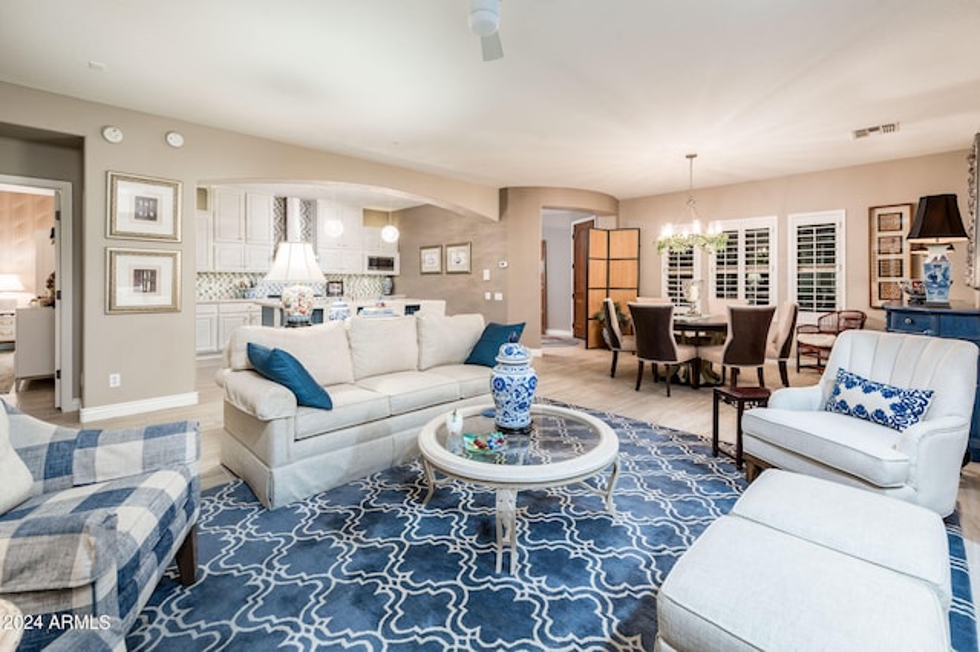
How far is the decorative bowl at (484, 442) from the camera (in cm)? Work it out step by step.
Edges: (463, 445), (506, 442)
Actual size ~ 20.9 cm
Size in pixels = sqrt((506 - 463)**2 + (445 - 442)**2) = 43 px
Focal length ~ 460 px
Depth = focal length * actual size / size in pixels = 460 * 20.9 / 43 = 223.6 cm
